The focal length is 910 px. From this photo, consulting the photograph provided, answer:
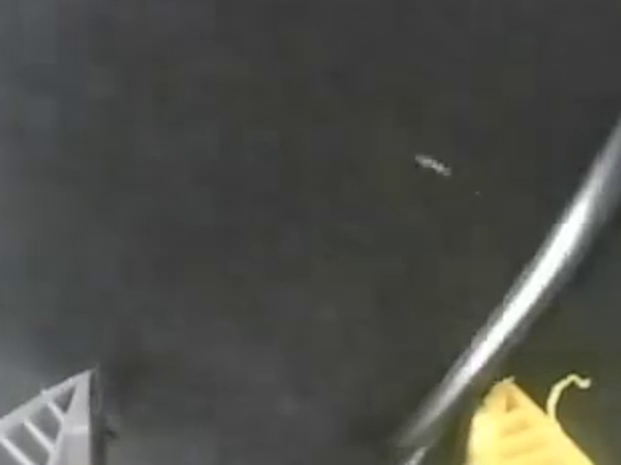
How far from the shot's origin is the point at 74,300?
122 millimetres

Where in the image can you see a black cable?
[546,268]

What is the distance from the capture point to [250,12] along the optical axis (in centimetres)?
11.4

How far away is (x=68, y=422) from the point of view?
0.104 metres

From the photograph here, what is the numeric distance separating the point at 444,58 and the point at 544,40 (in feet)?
0.038

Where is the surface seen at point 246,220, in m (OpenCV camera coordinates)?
(-0.008, -0.002, 0.119)

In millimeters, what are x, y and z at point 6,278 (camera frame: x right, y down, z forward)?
(-42, 6, 122)

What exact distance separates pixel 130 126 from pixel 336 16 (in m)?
0.029

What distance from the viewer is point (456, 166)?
0.117m

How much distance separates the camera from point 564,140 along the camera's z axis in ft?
0.383

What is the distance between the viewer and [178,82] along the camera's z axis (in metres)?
0.116

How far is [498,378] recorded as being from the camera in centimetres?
12.3

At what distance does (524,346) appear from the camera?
4.82 inches

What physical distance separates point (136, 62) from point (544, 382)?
67 mm
